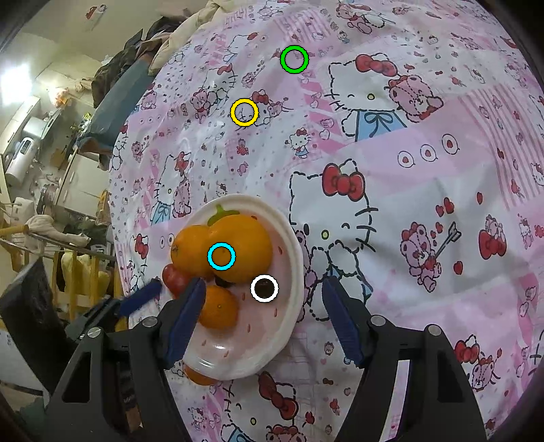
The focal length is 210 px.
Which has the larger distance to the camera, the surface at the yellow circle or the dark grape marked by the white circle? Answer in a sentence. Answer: Measured from the camera, the farther of the surface at the yellow circle and the dark grape marked by the white circle is the surface at the yellow circle.
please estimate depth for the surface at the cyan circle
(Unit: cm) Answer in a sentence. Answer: Seen from the camera, the surface at the cyan circle lies at a depth of 17.6cm.
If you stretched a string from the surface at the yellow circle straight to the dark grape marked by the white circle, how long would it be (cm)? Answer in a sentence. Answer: Measured point to point, the surface at the yellow circle and the dark grape marked by the white circle are 21.3cm apart.
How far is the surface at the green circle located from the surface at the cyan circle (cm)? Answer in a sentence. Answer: The segment joining the surface at the green circle and the surface at the cyan circle has a length of 28.7cm.
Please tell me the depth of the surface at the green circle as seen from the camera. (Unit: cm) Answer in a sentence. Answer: From the look of it, the surface at the green circle is 23.3cm from the camera.
